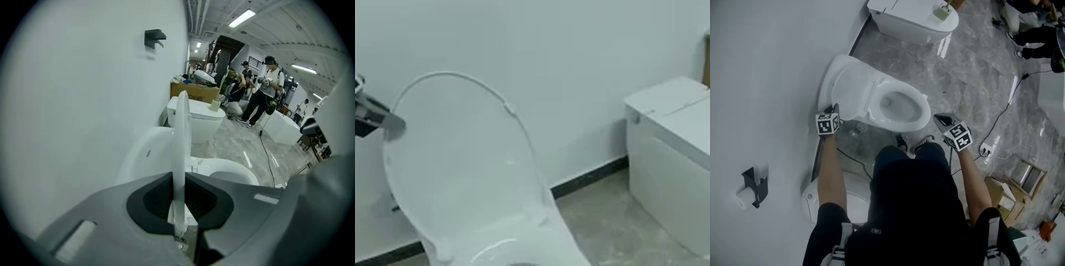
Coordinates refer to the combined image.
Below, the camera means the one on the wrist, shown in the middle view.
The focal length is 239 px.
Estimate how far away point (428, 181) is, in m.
0.569
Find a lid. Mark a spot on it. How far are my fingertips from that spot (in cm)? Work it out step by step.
Where the fingertips would meet: at (495, 262), depth ≈ 10.7 cm
Lid: at (454, 165), depth ≈ 57.9 cm
Ahead = object depth − fingertip depth = 57.9 − 10.7 = 47.2 cm
Right of the fingertips ≈ -13.1 cm
Down from the fingertips ≈ -1.5 cm
Total distance = √(ahead² + right² + down²) = √(47.2² + (-13.1)² + (-1.5)²) = 49.0 cm
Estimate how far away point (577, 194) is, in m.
1.220
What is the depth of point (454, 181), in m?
0.595
